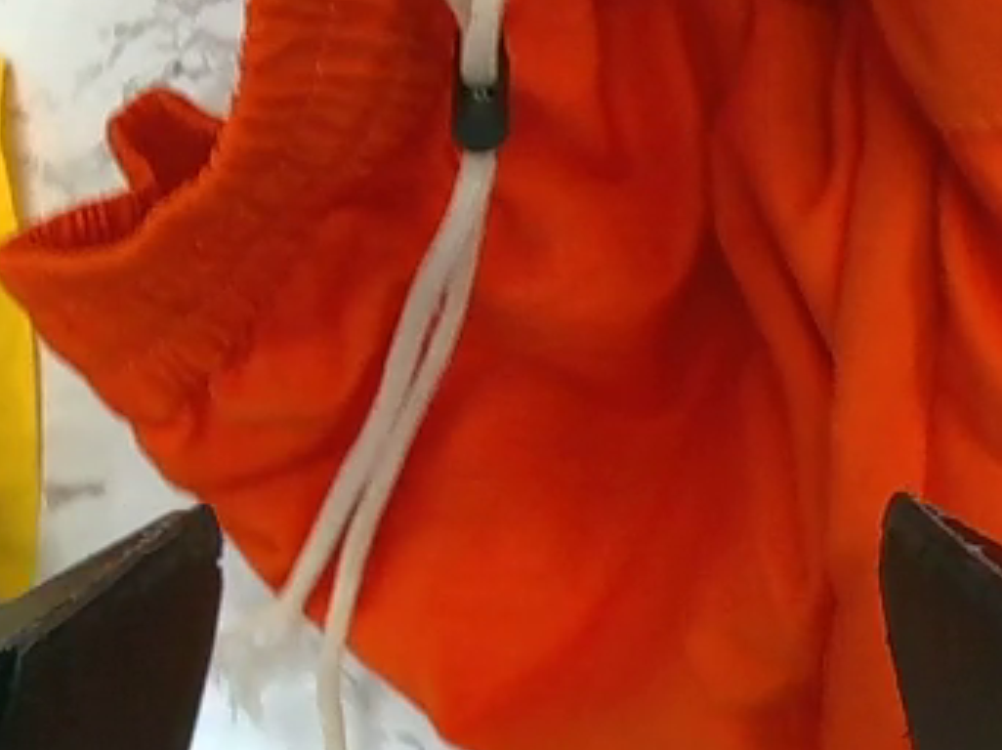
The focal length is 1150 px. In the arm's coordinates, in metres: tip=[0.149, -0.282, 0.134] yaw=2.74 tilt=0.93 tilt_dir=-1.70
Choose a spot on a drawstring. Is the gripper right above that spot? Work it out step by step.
Drawstring: at (423, 341)
Spot straight below the gripper: (740, 474)
Offset right in the image ≈ -0.046 m
Offset up in the image ≈ 0.028 m
Image right, in the arm's axes = (cos(yaw), sin(yaw)) = (cos(2.74), sin(2.74)) = (-0.920, 0.391)
Image up, in the arm's axes = (-sin(yaw), cos(yaw)) = (-0.391, -0.920)
Move = offset right * image right + offset up * image up = -0.046 * (-0.920, 0.391) + 0.028 * (-0.391, -0.920) = (0.031, -0.044) m
Goal = tip + move = (0.149, -0.282) + (0.031, -0.044) = (0.180, -0.326) m
Length of the move = sqrt(0.031^2 + (-0.044)^2) = 0.054 m
Lined up (within 0.02 m)? 0.054 >= 0.02, so no
